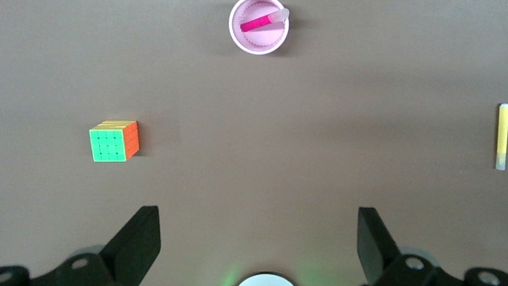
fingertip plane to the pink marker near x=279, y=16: 351 mm
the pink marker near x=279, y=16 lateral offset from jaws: right by 8 mm
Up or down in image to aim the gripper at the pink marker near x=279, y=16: up
